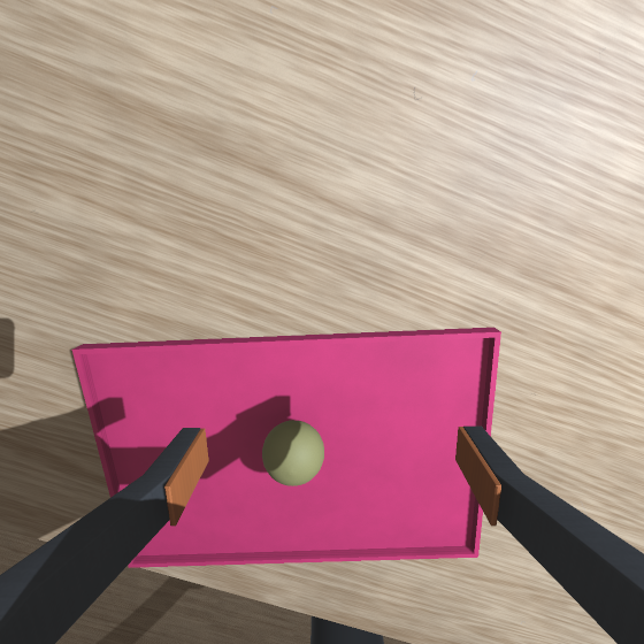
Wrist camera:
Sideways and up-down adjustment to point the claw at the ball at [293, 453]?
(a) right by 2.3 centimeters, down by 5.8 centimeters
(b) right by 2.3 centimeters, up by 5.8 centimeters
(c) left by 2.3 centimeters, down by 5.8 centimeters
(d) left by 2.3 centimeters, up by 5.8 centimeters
c
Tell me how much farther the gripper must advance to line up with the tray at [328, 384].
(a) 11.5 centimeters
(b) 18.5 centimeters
a
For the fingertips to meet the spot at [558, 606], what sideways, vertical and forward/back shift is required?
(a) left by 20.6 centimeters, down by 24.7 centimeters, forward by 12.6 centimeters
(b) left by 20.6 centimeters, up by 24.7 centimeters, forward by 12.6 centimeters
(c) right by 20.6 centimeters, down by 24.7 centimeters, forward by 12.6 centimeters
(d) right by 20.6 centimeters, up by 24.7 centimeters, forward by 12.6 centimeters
c
